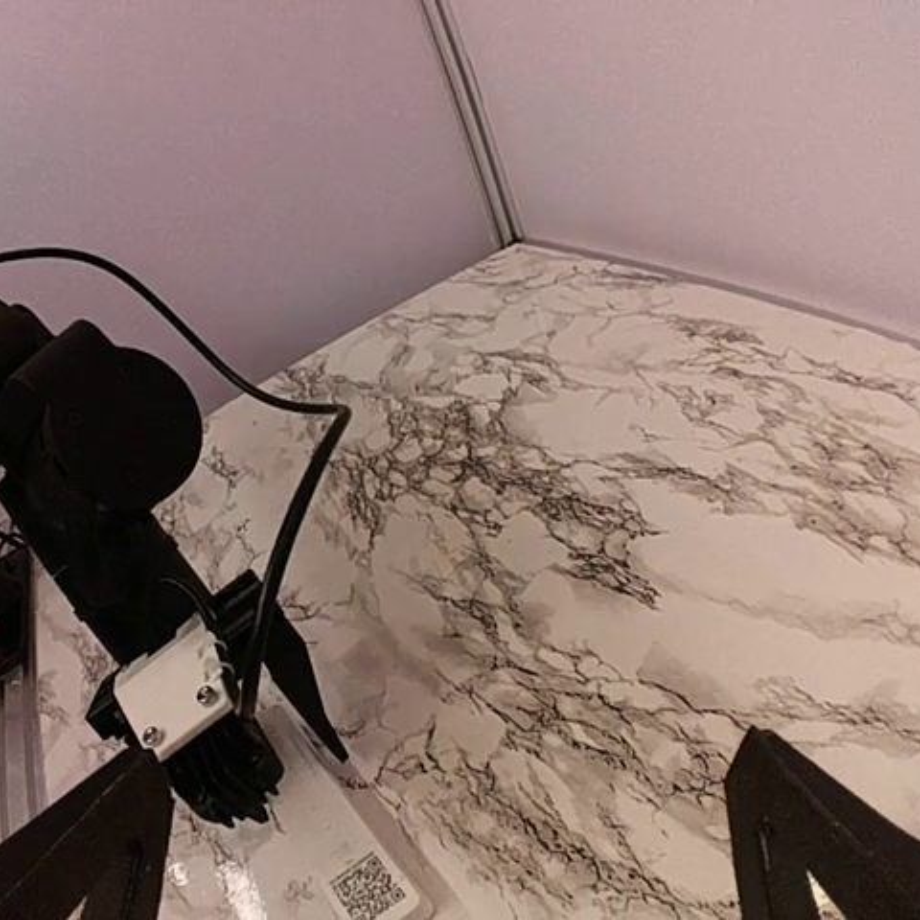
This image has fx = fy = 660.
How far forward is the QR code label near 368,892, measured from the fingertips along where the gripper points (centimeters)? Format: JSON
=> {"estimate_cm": 8.1}
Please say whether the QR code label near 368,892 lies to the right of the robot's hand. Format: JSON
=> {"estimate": false}
